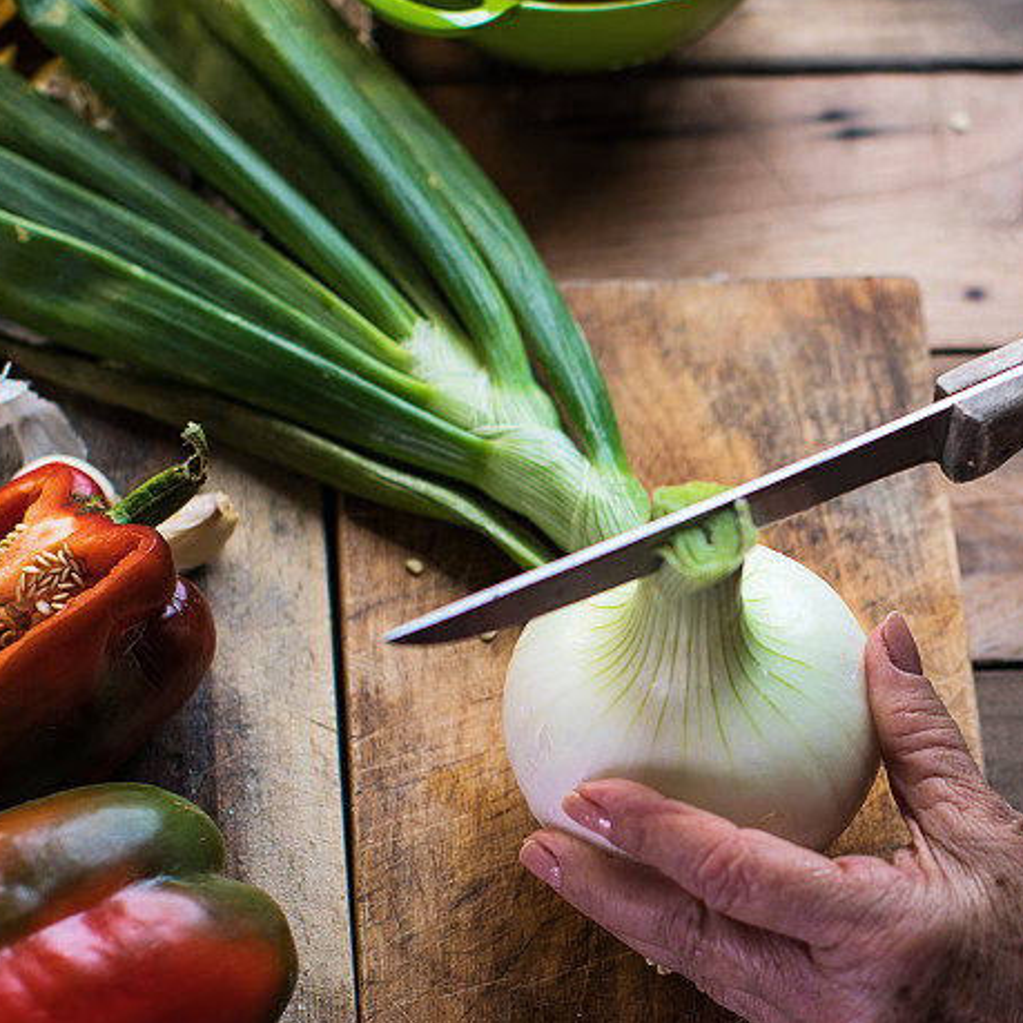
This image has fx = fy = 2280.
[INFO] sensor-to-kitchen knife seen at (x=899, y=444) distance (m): 0.579
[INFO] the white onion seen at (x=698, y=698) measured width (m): 0.090
